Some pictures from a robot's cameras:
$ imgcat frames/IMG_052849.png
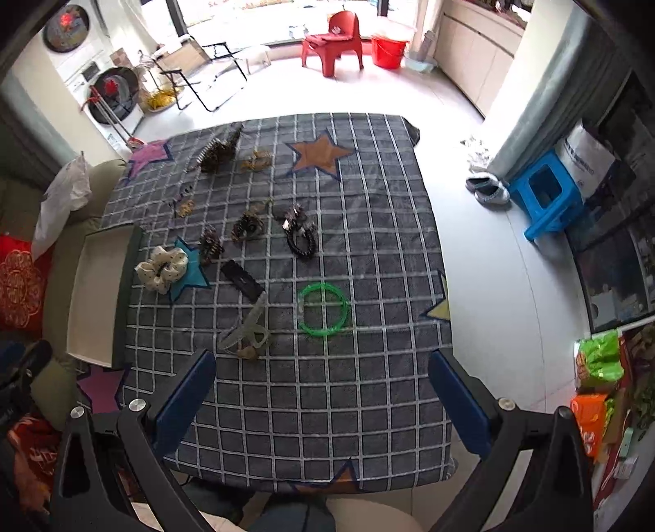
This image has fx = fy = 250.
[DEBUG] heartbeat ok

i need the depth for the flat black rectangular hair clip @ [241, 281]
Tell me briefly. Looks like 38.8 centimetres.
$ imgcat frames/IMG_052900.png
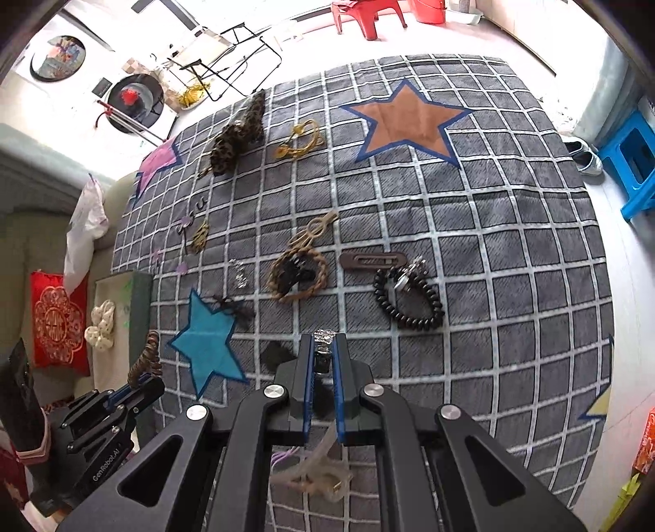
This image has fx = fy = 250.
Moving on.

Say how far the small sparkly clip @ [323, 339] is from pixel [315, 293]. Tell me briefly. Just about 9.9 centimetres.
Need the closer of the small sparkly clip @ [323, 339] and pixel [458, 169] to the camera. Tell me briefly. The small sparkly clip @ [323, 339] is nearer.
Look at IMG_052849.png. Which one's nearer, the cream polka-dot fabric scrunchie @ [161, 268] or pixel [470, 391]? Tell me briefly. It's pixel [470, 391].
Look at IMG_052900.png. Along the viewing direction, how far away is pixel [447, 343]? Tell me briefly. It's about 17.8 centimetres away.
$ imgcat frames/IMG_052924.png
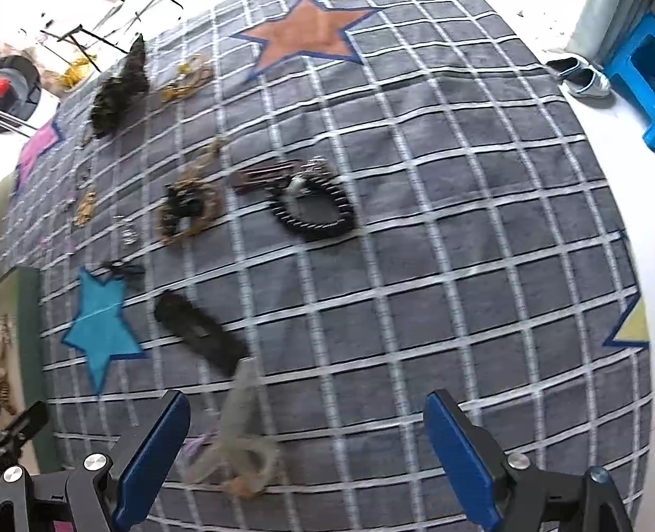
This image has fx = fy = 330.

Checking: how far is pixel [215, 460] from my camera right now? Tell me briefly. Roughly 17.6 centimetres.
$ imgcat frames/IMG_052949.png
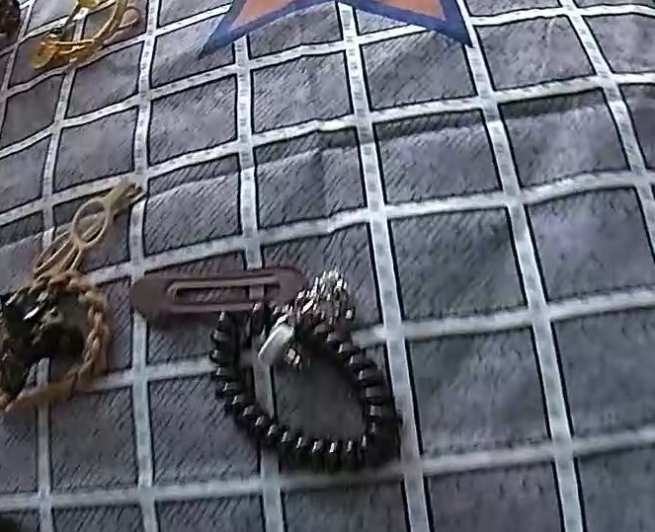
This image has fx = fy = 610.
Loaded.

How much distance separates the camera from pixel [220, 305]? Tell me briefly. Around 19.4 centimetres.
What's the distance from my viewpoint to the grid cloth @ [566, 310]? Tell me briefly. Looks like 16.9 centimetres.
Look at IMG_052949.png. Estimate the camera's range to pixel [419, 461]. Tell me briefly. Pixel [419, 461] sits about 16.3 centimetres away.
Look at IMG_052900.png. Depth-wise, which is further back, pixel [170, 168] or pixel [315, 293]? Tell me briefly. Pixel [170, 168] sits farther back.
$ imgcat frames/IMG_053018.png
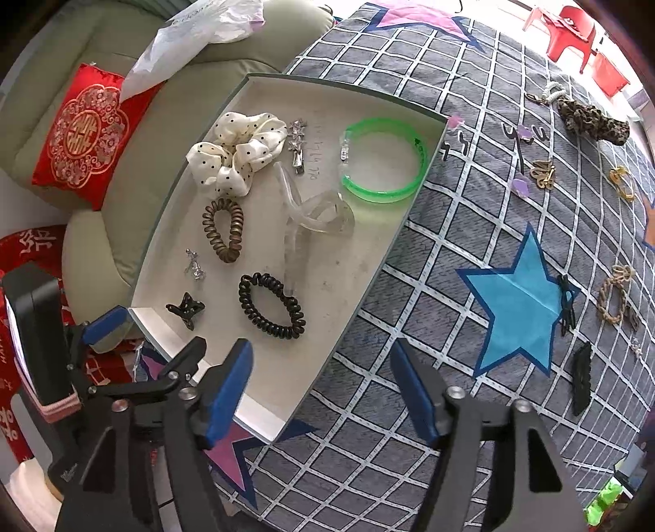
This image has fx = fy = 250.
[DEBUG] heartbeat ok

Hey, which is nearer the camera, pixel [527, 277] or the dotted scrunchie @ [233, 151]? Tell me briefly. Going with pixel [527, 277].
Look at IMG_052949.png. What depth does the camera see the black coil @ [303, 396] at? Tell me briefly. 17.8 centimetres.
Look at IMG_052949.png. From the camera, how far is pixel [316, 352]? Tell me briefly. About 17.7 centimetres.
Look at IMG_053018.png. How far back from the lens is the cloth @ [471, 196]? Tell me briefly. Approximately 17.3 centimetres.
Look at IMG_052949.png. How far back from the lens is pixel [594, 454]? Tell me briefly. Maybe 15.2 centimetres.
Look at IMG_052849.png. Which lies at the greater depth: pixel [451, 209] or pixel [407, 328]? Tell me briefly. That's pixel [451, 209].
